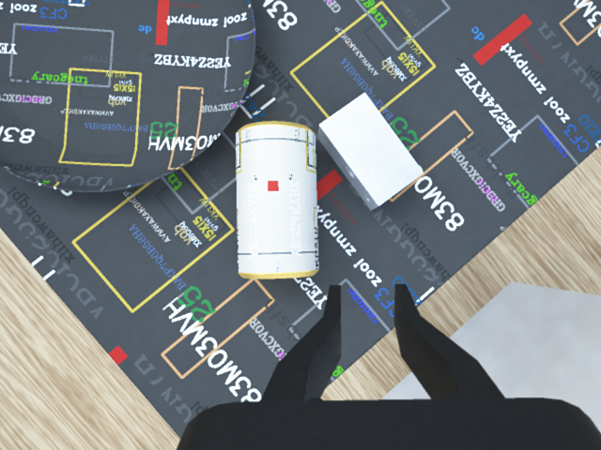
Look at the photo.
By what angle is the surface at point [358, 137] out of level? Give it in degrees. ~0 degrees
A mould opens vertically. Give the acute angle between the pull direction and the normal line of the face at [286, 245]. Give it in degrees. ~14 degrees
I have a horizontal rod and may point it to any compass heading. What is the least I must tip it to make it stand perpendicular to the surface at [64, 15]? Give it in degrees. ~90 degrees
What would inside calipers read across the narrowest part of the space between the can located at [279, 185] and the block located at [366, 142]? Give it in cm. ~0.6 centimetres
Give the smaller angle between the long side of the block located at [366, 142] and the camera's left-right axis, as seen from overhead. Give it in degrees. ~54 degrees
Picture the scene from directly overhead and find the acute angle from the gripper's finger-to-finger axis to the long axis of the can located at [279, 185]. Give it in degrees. ~89 degrees
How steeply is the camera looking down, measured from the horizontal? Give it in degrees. ~87 degrees
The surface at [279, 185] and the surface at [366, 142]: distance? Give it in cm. ~8.4 centimetres
